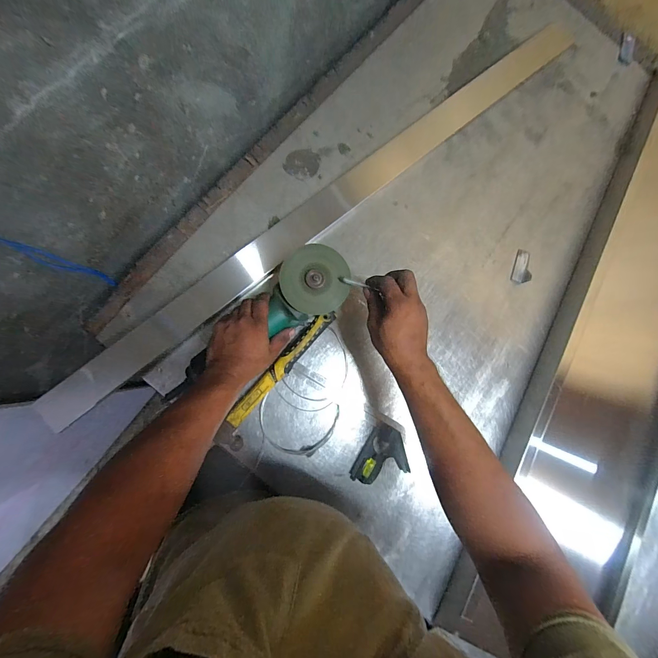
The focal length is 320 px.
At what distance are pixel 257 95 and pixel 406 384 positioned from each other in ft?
1.805

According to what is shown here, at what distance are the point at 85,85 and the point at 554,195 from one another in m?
0.761

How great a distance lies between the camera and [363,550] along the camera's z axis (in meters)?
0.315

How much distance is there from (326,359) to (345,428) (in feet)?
0.400

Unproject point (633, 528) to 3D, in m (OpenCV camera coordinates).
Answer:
(0.543, 0.356, 0.566)

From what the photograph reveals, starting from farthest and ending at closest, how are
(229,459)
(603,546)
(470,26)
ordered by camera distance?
(470,26) → (603,546) → (229,459)

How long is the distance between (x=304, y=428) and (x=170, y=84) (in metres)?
0.523

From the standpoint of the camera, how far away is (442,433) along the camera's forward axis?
371mm

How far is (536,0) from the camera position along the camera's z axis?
2.214ft

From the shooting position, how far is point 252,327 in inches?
17.33

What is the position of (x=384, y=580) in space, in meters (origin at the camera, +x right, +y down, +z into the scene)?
(0.050, 0.227, 0.287)

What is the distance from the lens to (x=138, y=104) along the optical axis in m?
0.391

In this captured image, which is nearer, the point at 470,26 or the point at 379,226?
the point at 379,226

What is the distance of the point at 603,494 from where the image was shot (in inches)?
23.43

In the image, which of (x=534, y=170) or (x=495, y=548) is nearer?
(x=495, y=548)

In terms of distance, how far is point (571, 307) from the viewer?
1.984ft

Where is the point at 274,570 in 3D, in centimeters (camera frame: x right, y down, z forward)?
(-4.2, 18.7, 24.7)

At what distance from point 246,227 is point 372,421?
1.305 ft

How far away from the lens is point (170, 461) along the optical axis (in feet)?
1.001

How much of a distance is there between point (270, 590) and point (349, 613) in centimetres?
6.1

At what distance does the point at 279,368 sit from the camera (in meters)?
0.515

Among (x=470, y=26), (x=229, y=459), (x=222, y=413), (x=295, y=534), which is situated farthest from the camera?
(x=470, y=26)

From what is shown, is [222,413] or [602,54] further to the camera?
[602,54]
